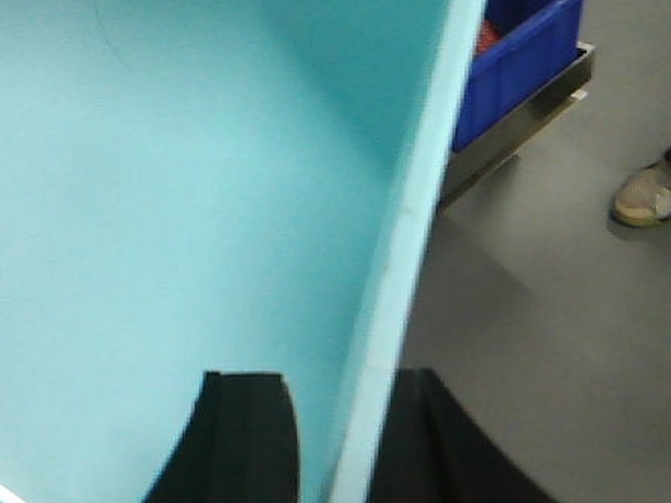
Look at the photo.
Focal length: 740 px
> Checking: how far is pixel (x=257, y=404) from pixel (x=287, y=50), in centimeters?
about 14.4 cm
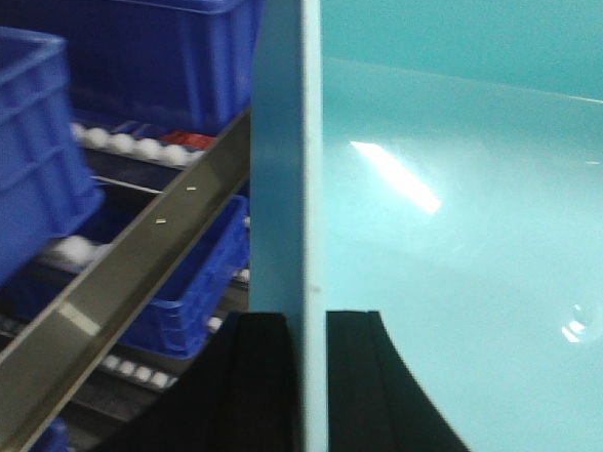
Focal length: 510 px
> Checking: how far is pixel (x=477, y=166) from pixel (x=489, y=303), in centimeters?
about 6.3 cm
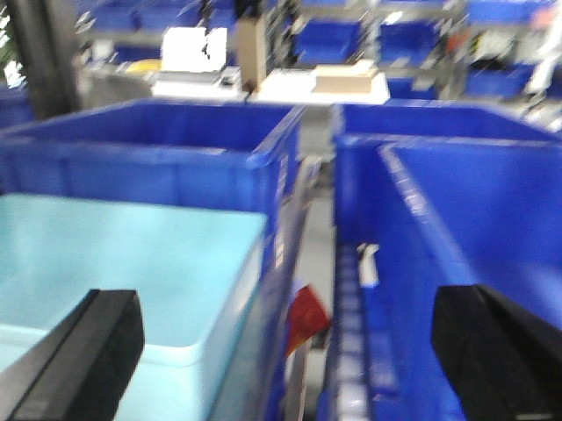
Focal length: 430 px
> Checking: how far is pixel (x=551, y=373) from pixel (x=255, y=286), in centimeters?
about 44.5 cm
